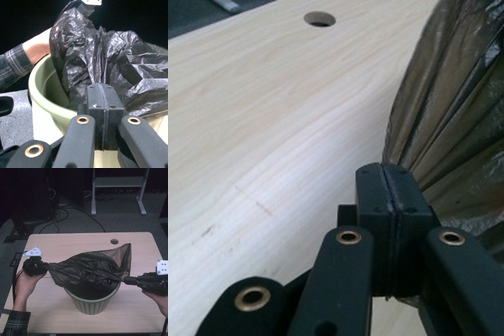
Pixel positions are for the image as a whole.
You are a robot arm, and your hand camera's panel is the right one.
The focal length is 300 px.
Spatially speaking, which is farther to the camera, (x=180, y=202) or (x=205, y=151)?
(x=205, y=151)

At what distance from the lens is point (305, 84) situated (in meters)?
0.375

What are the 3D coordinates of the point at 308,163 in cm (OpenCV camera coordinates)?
(-2.6, -0.5, 30.1)

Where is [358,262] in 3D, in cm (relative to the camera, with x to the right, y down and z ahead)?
(0.5, 2.0, 6.3)

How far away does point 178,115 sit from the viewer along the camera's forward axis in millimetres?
326

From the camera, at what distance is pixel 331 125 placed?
0.336 metres

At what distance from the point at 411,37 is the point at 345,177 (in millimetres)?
294

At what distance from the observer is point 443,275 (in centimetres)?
6.2

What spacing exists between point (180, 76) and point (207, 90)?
4.2cm

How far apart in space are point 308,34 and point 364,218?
0.424m

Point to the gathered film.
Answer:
[490, 119]

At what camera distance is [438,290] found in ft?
0.227

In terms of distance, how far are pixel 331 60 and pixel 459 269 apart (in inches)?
15.25

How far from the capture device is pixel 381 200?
0.086m

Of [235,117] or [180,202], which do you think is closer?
[180,202]

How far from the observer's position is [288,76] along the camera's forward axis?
0.382 metres

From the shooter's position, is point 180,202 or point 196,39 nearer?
point 180,202

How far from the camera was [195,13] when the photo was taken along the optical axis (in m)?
1.692
